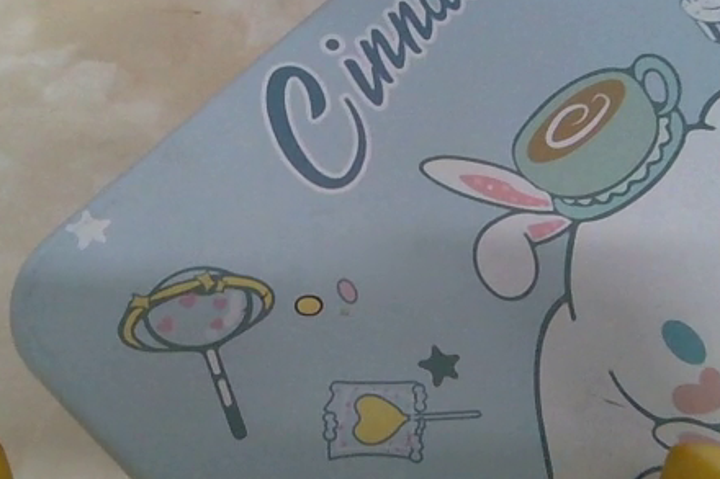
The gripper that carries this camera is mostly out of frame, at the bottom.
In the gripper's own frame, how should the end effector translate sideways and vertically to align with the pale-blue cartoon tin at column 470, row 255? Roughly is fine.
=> 2 centimeters to the right, then 3 centimeters up.
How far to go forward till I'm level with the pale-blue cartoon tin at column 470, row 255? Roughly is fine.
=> Approximately 2 centimeters.
